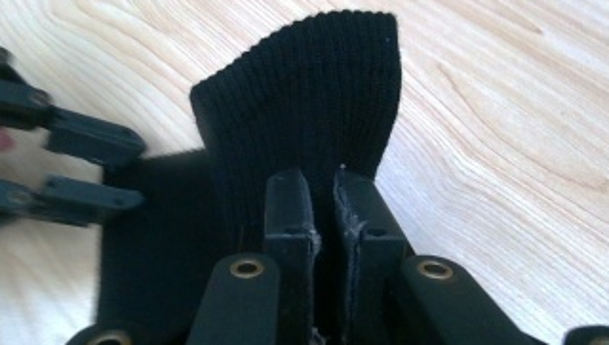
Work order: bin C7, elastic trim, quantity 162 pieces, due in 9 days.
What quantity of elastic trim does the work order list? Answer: The work order lists 162 pieces of elastic trim.
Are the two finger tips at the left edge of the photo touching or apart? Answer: Apart
Point 547,159 is further than the ribbed cuff seen at 301,101 by how much? Reply in plain English. Answer: Something like 0.101 meters.
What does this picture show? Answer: Dark gripper fingers reach over a black ribbed piece of fabric on a light wood-grain surface, with a second pair of fingers at the left.
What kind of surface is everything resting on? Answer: A light wood-grain surface
What's the distance from my viewpoint to point 311,92? Reply in plain English. Answer: Approximately 0.102 meters.
